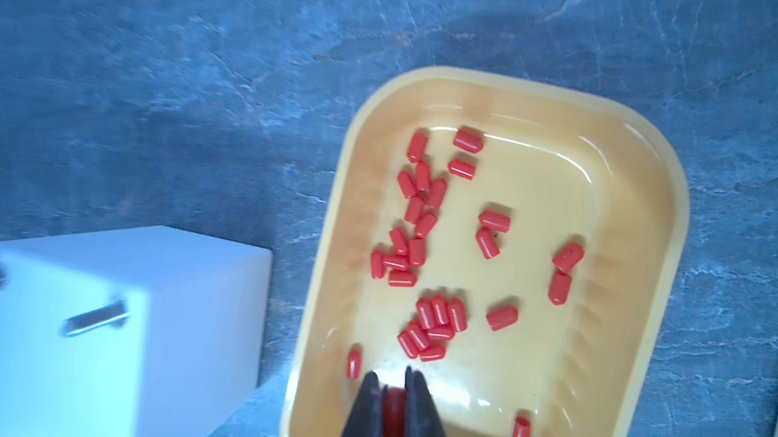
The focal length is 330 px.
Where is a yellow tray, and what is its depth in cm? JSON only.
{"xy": [581, 167], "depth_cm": 21.3}
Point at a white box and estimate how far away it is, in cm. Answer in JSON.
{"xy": [110, 399], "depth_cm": 16.2}
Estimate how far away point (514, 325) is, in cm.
22.3
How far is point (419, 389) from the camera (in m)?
0.085
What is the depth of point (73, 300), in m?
0.165
